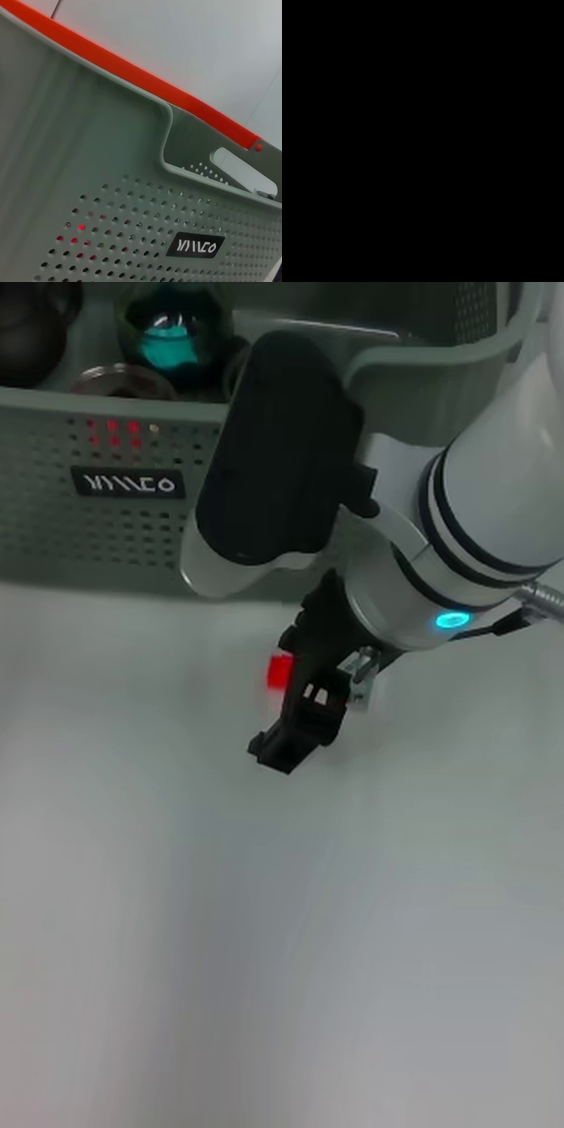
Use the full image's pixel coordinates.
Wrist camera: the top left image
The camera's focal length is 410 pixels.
What is the range offset of point [236, 280] behind point [167, 277]? Don't use digits.
seven centimetres
Is point [82, 120] located more distant from the camera compared to point [255, 49]? Answer yes or no.
no
How far is point [150, 28] from me, looking through this camera? Don't use digits.
fifty-two centimetres
Estimate the distance that separates point [236, 280] and point [150, 28]. Don't use digits.
thirty-one centimetres
Point [157, 60] nearer to the lens than point [239, 70]? Answer yes or no.
yes
Distance between point [167, 277] and point [82, 120] please
Don't use digits.
sixteen centimetres
how far is it point [239, 70] to point [255, 49]
Don't use digits.
four centimetres
